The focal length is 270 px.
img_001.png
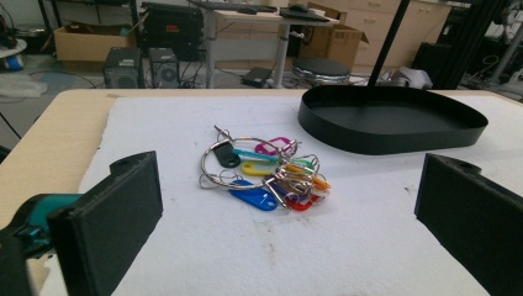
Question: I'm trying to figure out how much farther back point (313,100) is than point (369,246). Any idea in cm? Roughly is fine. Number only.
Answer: 22

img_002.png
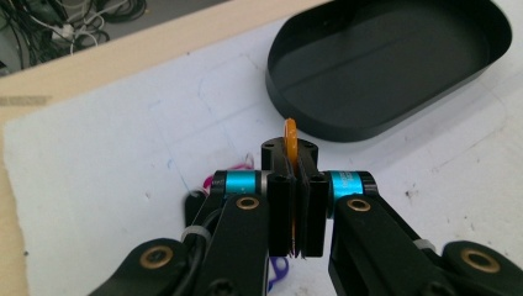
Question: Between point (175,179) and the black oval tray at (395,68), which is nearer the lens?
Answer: point (175,179)

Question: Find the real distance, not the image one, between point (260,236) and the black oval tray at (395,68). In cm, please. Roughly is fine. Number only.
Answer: 31

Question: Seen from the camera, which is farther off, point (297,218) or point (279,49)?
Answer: point (279,49)

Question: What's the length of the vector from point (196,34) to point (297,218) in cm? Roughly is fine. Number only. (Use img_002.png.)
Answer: 31

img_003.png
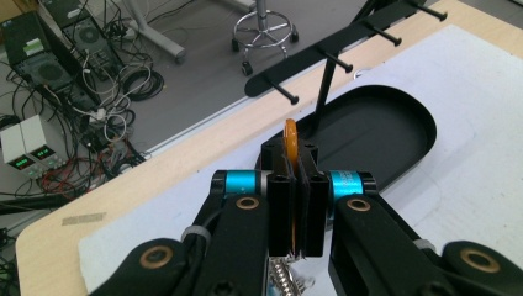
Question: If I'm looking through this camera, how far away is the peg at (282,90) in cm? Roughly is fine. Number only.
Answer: 24

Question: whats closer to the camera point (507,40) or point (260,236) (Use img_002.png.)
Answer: point (260,236)

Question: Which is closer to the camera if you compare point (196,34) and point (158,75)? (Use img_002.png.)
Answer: point (158,75)

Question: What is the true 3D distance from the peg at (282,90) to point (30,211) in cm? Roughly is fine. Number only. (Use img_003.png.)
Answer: 137

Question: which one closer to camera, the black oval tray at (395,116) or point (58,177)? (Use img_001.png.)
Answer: point (58,177)

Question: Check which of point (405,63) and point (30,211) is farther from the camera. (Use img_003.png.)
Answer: point (30,211)

